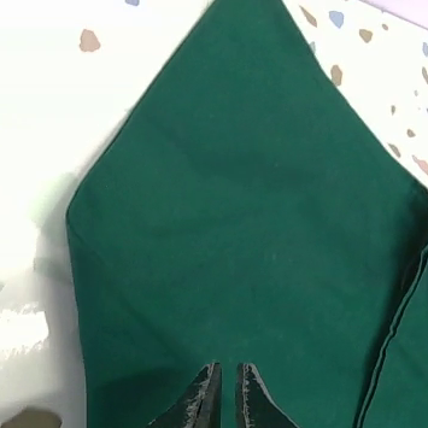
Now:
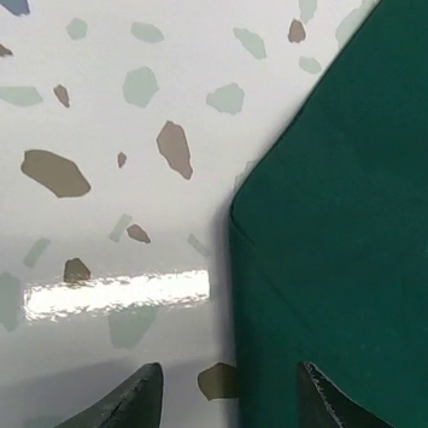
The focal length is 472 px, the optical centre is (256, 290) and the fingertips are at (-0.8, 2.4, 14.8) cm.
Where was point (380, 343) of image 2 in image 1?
[229, 356]
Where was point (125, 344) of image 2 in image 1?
out of view
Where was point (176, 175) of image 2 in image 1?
out of view
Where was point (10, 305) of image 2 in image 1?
out of view
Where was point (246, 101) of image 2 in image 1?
[33, 117]
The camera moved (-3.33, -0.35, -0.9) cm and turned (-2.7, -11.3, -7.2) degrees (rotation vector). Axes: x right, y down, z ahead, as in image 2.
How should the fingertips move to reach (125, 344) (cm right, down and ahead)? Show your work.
Same point in image 1: out of view, so can't triangulate
Depth ≈ 15.8 cm
Right of the camera = (x - centre x) * depth / focal length = (125 - 256) * 15.8 / 472 = -4.4 cm
Down from the camera = (y - centre y) * depth / focal length = (344 - 290) * 15.8 / 472 = 1.8 cm
From the fingertips = (right, down, depth) - fingertips = (-4.4, 1.8, 15.8) - (-0.8, 2.4, 14.8) = (-3.6, -0.6, 1.0) cm
Would closing now pinch that exact spot? maybe
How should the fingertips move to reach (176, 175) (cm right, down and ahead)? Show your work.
Same point in image 1: out of view, so can't triangulate
Depth ≈ 16.8 cm
Right of the camera = (x - centre x) * depth / focal length = (176 - 256) * 16.8 / 472 = -2.8 cm
Down from the camera = (y - centre y) * depth / focal length = (175 - 290) * 16.8 / 472 = -4.1 cm
From the fingertips = (right, down, depth) - fingertips = (-2.8, -4.1, 16.8) - (-0.8, 2.4, 14.8) = (-2.0, -6.5, 2.0) cm
Would closing now pinch that exact spot? no
